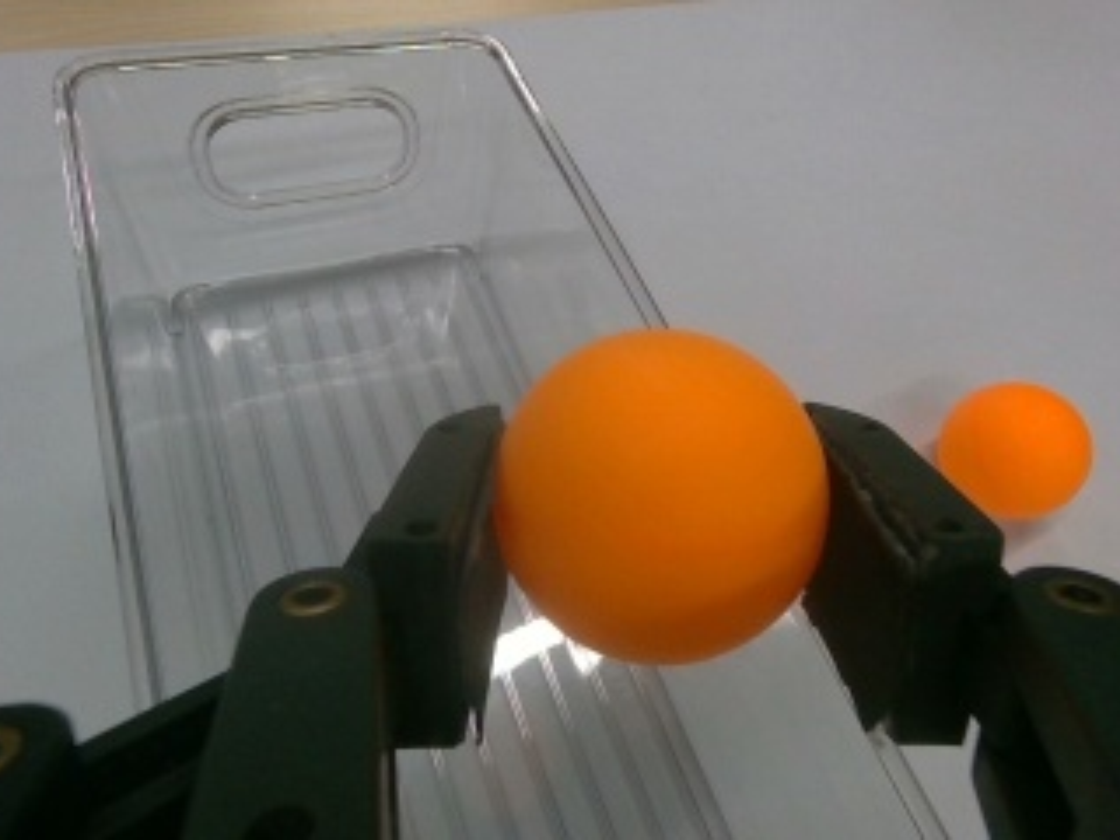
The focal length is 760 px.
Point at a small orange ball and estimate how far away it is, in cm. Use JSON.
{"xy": [1016, 439], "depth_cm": 20.7}
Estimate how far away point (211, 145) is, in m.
0.185
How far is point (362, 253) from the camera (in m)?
0.237
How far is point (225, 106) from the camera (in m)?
0.178
